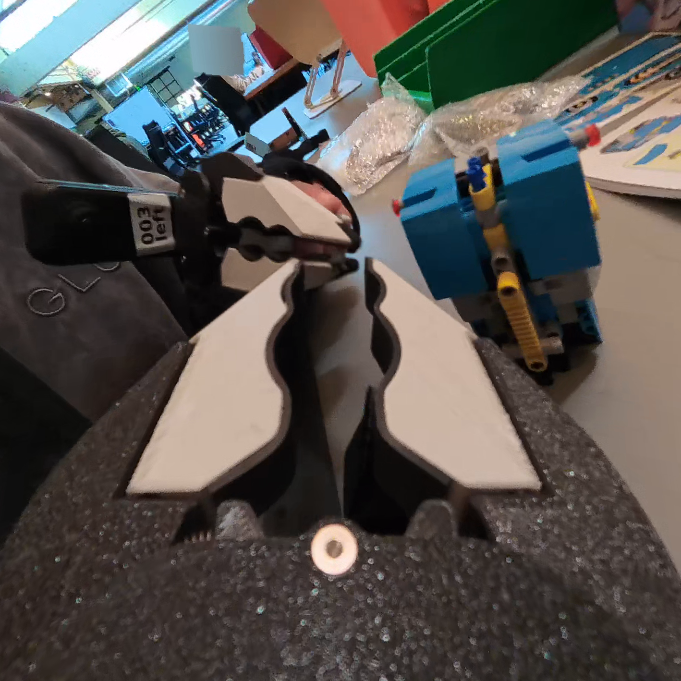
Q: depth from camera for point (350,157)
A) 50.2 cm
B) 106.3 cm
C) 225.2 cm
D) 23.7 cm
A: A
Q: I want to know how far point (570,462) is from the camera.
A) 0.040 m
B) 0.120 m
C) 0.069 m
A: C
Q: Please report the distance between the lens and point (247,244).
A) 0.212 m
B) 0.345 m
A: A
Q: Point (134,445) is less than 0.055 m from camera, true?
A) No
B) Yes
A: A
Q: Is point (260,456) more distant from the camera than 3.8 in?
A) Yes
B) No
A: B
